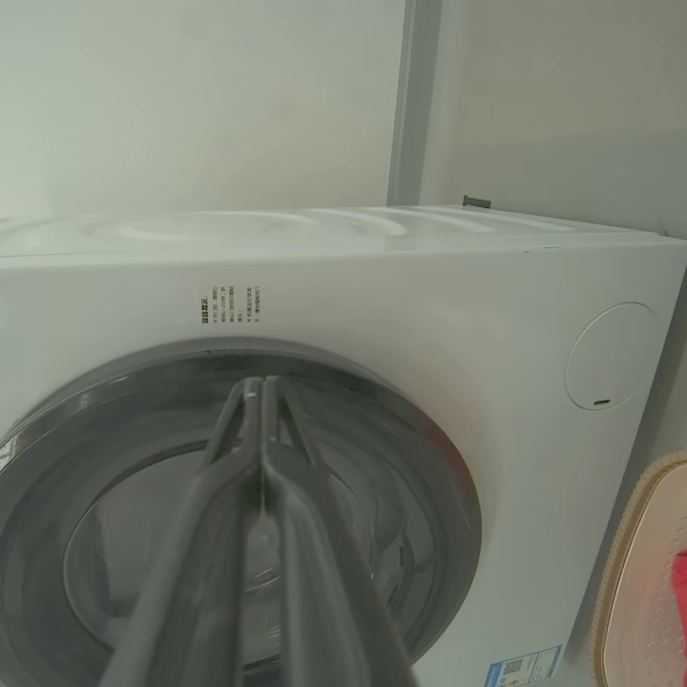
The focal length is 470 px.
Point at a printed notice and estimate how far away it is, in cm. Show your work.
Location: (228, 303)
Edge pixels: (197, 304), (261, 304)
Size in pixels = 261 - 197 = 64 px
Physical size: about 5.2 cm
Depth = focal length * physical size / size in pixels = 470 * 5.2 / 64 = 38.2 cm
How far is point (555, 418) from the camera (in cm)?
47.8
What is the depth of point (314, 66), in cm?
86.6
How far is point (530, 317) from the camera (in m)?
0.432
